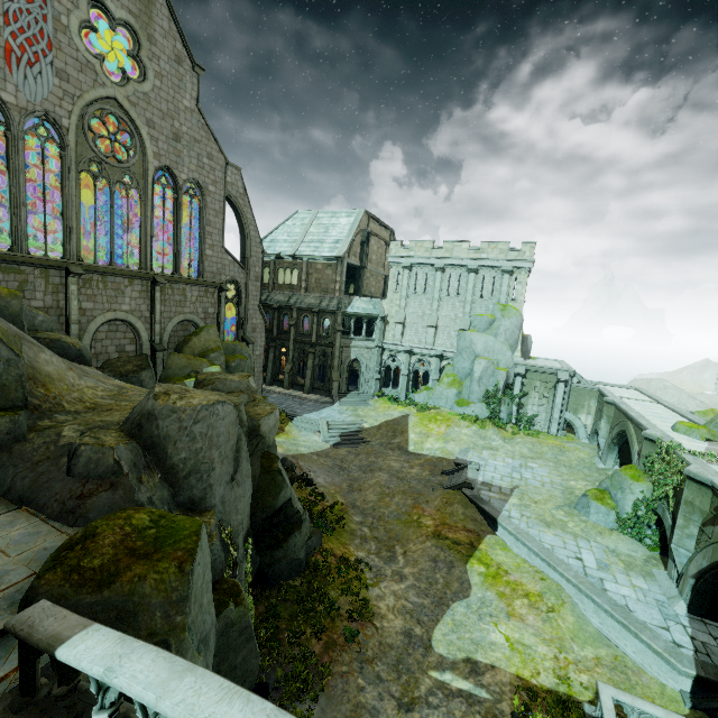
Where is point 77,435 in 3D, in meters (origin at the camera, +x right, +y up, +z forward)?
(-7.52, -2.06, 9.60)

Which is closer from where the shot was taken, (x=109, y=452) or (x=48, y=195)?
(x=109, y=452)

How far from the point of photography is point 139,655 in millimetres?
3281

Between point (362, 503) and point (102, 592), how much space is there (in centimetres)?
1725

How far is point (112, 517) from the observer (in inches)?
254

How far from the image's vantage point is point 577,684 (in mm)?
11062

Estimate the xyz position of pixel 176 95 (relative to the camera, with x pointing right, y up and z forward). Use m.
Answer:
(-11.88, 17.14, 23.39)

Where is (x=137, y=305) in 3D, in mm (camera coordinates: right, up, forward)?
(-14022, 3372, 22719)

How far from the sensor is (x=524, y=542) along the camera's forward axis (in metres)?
16.4

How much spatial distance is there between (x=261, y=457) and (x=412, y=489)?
1123cm

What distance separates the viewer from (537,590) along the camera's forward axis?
47.9ft

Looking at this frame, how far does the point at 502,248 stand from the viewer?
3341 centimetres

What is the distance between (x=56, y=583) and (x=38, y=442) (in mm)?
5544

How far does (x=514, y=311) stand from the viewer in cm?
3300

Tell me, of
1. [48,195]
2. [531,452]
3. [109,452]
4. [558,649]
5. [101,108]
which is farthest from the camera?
[48,195]

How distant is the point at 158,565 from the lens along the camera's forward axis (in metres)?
5.79

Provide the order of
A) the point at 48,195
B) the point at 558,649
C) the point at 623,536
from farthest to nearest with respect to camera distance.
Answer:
the point at 48,195 → the point at 623,536 → the point at 558,649

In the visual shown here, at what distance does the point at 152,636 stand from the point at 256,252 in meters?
30.7

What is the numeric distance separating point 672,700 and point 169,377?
85.7ft

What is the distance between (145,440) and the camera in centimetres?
904

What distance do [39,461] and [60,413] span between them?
287cm

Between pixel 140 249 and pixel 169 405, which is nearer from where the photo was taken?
pixel 169 405

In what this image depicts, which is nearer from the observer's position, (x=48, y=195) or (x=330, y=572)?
(x=330, y=572)
